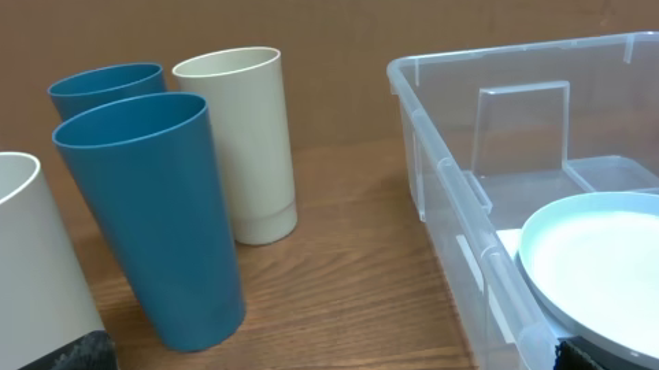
**Question:** The length of the blue cup at pixel (134, 145) is what, in mm? Roughly is fine. Number only.
**Answer:** 179

**Question:** How wide should I open the fingers to get around the blue cup at pixel (134, 145), in mm? Roughly is fine. Number only.
**Answer:** 75

**Question:** Given the blue cup at pixel (134, 145) and the container at pixel (543, 121), return the one closer to the camera.
**Answer:** blue cup

